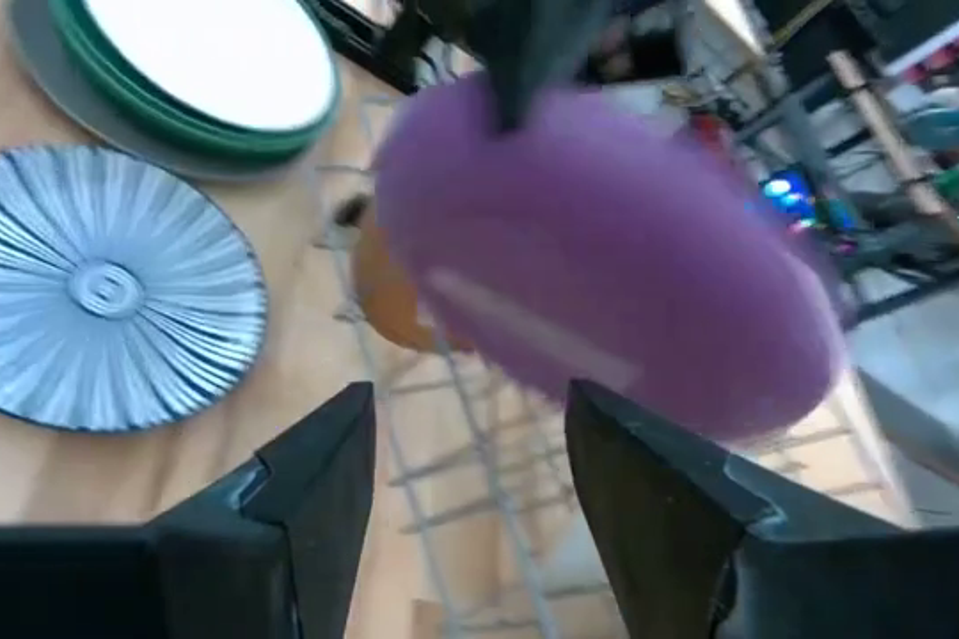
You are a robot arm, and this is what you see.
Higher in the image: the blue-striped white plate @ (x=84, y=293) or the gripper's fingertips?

In the image, the blue-striped white plate @ (x=84, y=293) appears higher than the gripper's fingertips.

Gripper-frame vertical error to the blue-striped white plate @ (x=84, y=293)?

Shift 0.063 m down.

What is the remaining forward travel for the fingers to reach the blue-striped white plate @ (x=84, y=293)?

Roughly 0.267 m.

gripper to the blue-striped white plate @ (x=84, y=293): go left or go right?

It's left for the blue-striped white plate @ (x=84, y=293).

